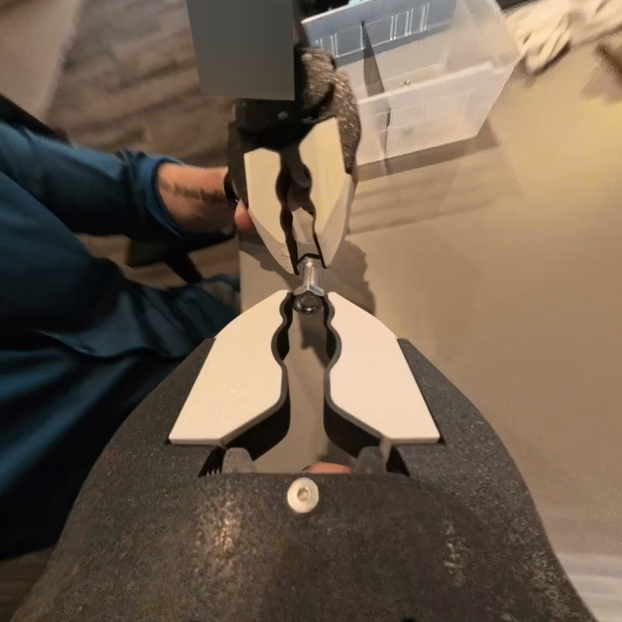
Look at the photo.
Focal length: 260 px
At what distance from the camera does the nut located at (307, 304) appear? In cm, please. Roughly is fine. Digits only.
14

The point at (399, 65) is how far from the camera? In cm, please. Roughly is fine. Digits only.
45

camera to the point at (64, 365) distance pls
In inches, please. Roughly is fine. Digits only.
12

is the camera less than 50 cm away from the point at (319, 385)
yes

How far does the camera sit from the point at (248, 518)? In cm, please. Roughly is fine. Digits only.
5

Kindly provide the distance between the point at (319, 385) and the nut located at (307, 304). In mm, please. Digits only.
191

